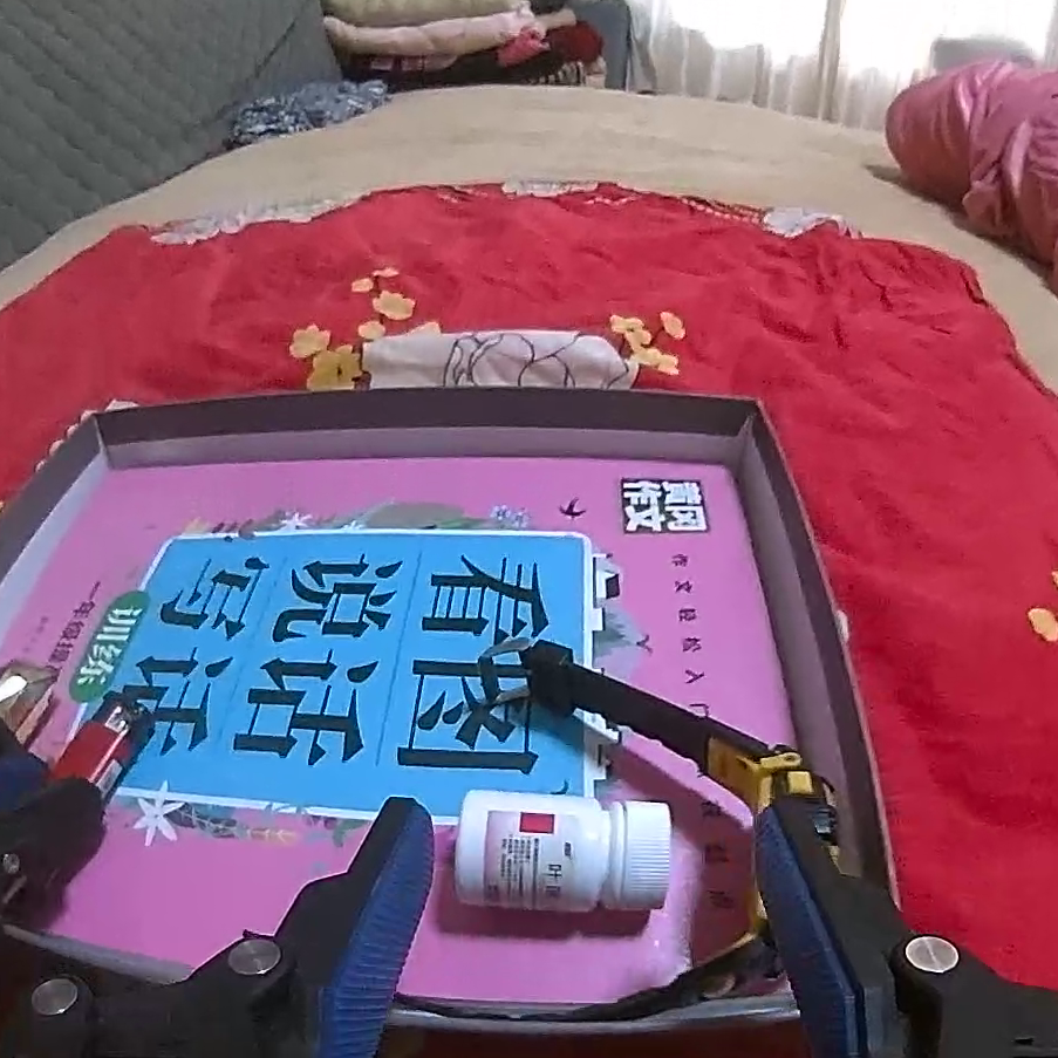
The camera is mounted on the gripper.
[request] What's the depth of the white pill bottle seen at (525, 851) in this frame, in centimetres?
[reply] Roughly 14.6 centimetres.
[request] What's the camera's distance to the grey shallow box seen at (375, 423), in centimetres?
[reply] About 28.0 centimetres.
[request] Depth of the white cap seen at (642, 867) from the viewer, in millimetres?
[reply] Approximately 148 millimetres.
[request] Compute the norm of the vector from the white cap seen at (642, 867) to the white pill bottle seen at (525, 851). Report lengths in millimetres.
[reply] My estimate is 25 millimetres.
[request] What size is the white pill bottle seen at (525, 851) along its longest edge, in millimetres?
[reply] Around 46 millimetres, longest side.
